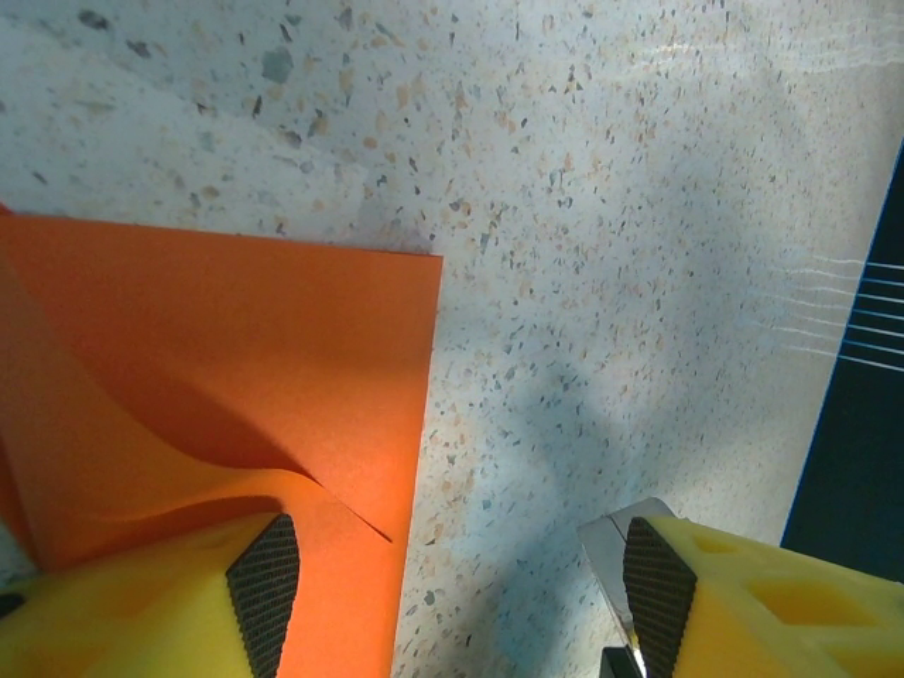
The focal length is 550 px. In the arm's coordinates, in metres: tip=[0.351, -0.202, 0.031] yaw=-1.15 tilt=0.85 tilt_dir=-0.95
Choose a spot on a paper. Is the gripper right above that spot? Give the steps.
Paper: pixel (212, 353)
Where the gripper would land: (371, 487)
Offset right in the picture ≈ -0.027 m
Offset up in the picture ≈ 0.035 m
Picture right, in the arm's axes = (cos(yaw), sin(yaw)) = (cos(-1.15), sin(-1.15)) = (0.408, -0.913)
Picture up, in the arm's axes = (-sin(yaw), cos(yaw)) = (0.913, 0.408)
Move = offset right × picture right + offset up × picture up = -0.027 × (0.408, -0.913) + 0.035 × (0.913, 0.408) = (0.021, 0.039) m
New position = tip + move = (0.351, -0.202) + (0.021, 0.039) = (0.372, -0.163) m
Distance to move = √(0.021² + 0.039²) = 0.044 m
Lined up (within 0.02 m)? 0.044 ≥ 0.02, so no
